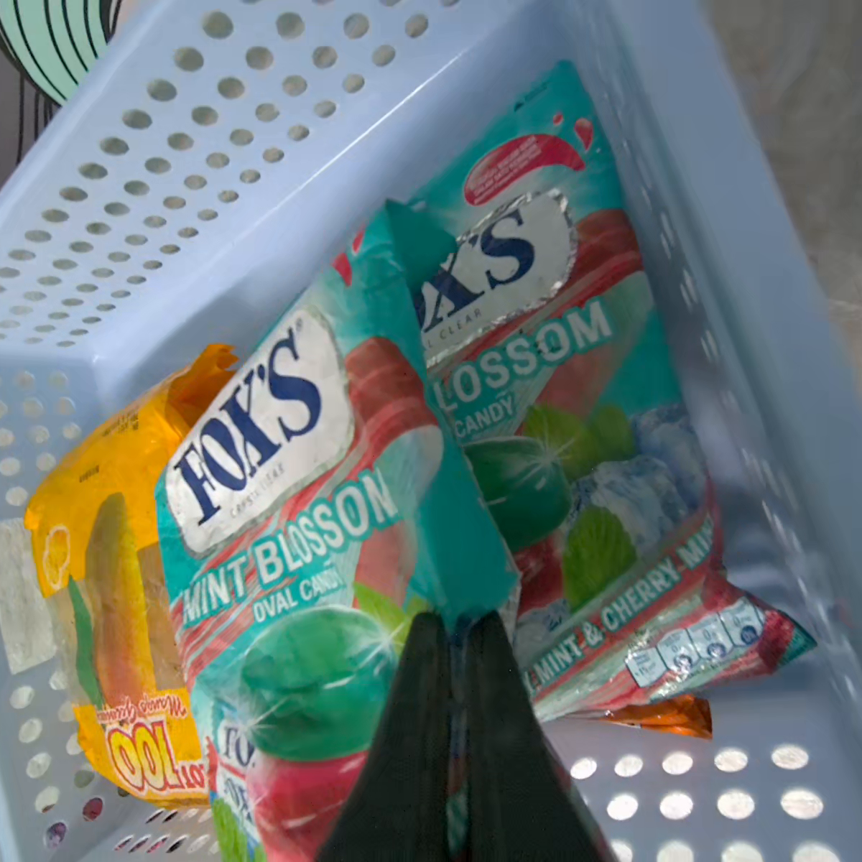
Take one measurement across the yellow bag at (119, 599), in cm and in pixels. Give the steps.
Actual size ≈ 15.6 cm
Opposite edges: (109, 778), (131, 404)
Apparent size = √((131 - 109)² + (778 - 404)²) = 375 px
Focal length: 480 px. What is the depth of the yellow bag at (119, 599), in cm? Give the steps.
Depth = focal length · actual size / apparent size = 480 · 15.6 / 375 = 20.0 cm
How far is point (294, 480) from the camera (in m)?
0.12
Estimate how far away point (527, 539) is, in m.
0.14
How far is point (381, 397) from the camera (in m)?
0.11
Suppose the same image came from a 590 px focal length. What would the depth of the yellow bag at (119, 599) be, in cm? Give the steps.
Depth = focal length · actual size / apparent size = 590 · 15.6 / 375 = 24.5 cm
